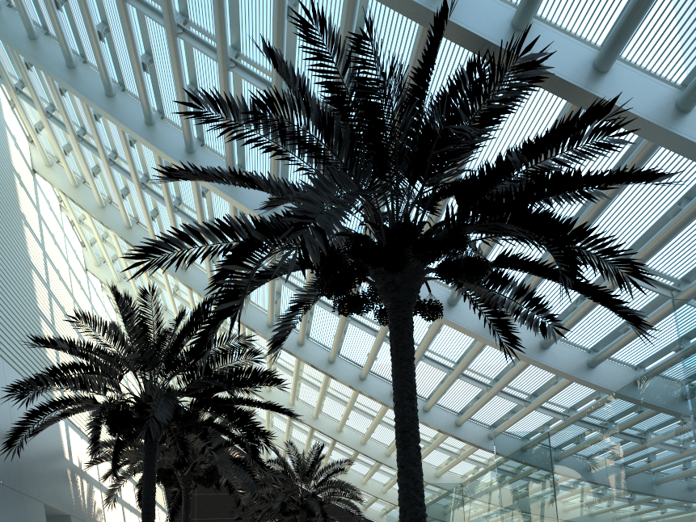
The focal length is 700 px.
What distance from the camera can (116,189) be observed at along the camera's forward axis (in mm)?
18337

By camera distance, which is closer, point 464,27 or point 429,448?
point 464,27

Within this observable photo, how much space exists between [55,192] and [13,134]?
15.0 ft

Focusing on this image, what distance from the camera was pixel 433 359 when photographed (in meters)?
16.1

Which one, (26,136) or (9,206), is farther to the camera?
(26,136)

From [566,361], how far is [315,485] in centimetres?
1330

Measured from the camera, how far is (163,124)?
1433 centimetres

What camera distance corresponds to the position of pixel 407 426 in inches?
255

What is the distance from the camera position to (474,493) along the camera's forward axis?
26.4 ft

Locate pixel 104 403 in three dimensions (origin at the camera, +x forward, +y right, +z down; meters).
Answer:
(10.49, -3.69, 2.13)

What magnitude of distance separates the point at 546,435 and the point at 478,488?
7.08ft

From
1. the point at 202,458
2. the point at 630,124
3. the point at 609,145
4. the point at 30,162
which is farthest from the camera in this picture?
the point at 30,162

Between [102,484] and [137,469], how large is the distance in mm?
2943

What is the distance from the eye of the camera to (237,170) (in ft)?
46.4

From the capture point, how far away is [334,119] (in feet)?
21.1

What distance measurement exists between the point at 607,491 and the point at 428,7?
5353 mm

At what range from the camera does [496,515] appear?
7231mm

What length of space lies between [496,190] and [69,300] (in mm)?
17268

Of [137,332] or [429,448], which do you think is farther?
[429,448]

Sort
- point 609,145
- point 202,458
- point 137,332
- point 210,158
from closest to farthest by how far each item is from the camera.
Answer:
point 609,145
point 137,332
point 210,158
point 202,458

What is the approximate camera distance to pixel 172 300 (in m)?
22.9

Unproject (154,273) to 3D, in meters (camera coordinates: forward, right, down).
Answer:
(23.23, -6.25, 0.43)

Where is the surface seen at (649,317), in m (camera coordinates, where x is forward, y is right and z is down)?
(11.15, 4.75, 0.88)
